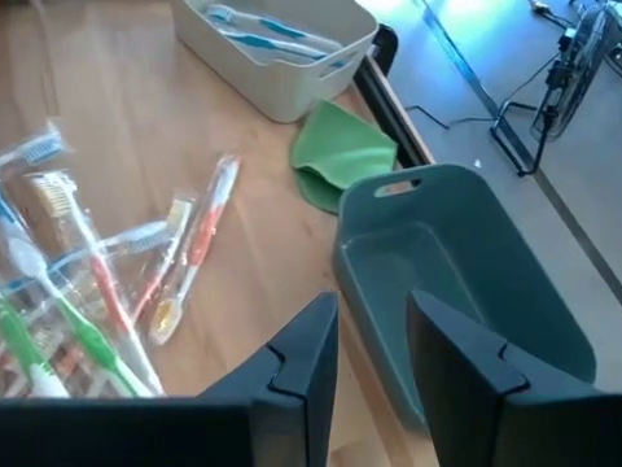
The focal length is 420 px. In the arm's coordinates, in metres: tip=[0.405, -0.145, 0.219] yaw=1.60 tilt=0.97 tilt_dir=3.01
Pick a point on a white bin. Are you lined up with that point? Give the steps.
White bin: at (283, 86)
Going straight down, the gripper lands at: (279, 435)
Error right in the picture ≈ -0.028 m
Error up in the picture ≈ 0.286 m
Picture right, in the arm's axes = (cos(yaw), sin(yaw)) = (cos(1.60), sin(1.60)) = (-0.029, 1.000)
Picture up, in the arm's axes = (-sin(yaw), cos(yaw)) = (-1.000, -0.029)
Move = error right × picture right + error up × picture up = -0.028 × (-0.029, 1.000) + 0.286 × (-1.000, -0.029) = (-0.285, -0.036) m
Target = tip + move = (0.405, -0.145) + (-0.285, -0.036) = (0.120, -0.181) m
Length of the move = √((-0.285)² + (-0.036)²) = 0.287 m
Lined up (within 0.02 m)? 0.287 ≥ 0.02, so no
